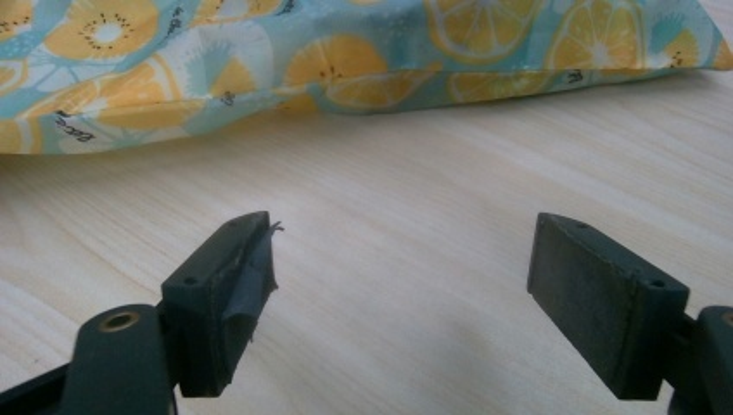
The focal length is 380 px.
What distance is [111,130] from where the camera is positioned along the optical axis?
14.9 cm

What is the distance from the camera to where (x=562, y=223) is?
8.6cm

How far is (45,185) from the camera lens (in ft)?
0.503

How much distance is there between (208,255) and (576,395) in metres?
0.119

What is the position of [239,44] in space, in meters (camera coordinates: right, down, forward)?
(-0.049, -0.063, 0.145)

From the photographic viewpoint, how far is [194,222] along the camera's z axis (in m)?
0.146

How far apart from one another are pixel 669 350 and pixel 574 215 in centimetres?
9.2

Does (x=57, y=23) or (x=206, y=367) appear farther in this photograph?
(x=57, y=23)

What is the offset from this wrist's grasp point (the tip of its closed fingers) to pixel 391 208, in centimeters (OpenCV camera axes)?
(0.1, -0.6, 3.7)

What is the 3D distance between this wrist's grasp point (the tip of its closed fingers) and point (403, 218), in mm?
36

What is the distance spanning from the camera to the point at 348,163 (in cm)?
16.0

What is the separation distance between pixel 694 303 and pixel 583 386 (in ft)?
0.175

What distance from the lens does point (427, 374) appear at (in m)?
0.121

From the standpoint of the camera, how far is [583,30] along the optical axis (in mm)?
151

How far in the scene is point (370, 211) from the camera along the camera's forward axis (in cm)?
14.9

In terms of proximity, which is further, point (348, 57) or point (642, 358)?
point (348, 57)

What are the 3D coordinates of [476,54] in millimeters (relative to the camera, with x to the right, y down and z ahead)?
(44, -61, 150)

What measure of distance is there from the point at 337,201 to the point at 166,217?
0.067m

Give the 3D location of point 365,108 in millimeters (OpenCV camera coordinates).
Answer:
(0, -43, 164)

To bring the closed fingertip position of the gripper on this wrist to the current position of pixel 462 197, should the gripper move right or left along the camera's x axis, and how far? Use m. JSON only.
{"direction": "right", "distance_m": 0.030}

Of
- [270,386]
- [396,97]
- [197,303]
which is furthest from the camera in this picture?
[396,97]

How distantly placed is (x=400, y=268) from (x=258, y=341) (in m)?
0.055

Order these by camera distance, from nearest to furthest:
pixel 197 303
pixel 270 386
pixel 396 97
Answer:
1. pixel 197 303
2. pixel 270 386
3. pixel 396 97

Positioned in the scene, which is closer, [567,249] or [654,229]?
[567,249]

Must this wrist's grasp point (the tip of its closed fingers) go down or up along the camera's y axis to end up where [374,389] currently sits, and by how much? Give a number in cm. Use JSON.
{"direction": "down", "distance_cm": 5.1}

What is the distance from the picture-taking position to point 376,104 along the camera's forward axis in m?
0.164

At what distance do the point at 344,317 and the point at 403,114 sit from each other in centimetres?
9.4
